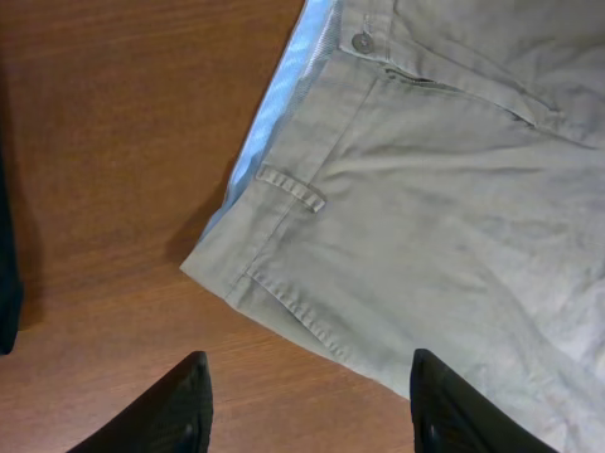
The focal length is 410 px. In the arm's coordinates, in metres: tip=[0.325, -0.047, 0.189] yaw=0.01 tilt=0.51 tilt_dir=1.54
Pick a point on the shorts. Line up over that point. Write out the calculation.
Shorts: pixel (468, 219)
Going straight down, the gripper lands at: (307, 288)
Offset right in the image ≈ 0.118 m
Offset up in the image ≈ 0.052 m
Image right, in the arm's axes = (cos(yaw), sin(yaw)) = (cos(0.01), sin(0.01)) = (1.000, 0.010)
Image up, in the arm's axes = (-sin(yaw), cos(yaw)) = (-0.010, 1.000)
Move = offset right × image right + offset up × image up = 0.118 × (1.000, 0.010) + 0.052 × (-0.010, 1.000) = (0.117, 0.053) m
Goal = tip + move = (0.325, -0.047) + (0.117, 0.053) = (0.442, 0.006) m
Length of the move = √(0.117² + 0.053²) = 0.128 m
Lined up to begin with (within 0.02 m)? 0.128 ≥ 0.02, so no
